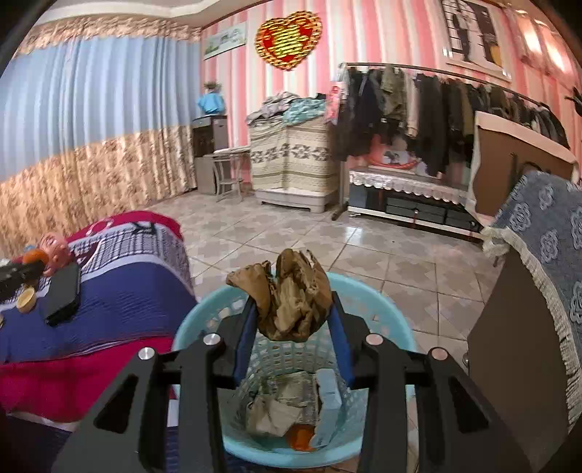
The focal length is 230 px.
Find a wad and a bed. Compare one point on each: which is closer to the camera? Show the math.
Wad: pixel (291, 295), depth ≈ 10.2 cm
Bed: pixel (120, 291), depth ≈ 24.6 cm
Depths: 10.2 < 24.6
Closer to the camera: wad
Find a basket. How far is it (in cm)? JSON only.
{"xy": [382, 309], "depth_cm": 24.6}
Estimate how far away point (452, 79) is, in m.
1.016
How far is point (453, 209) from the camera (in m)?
1.431
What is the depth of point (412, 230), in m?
1.637
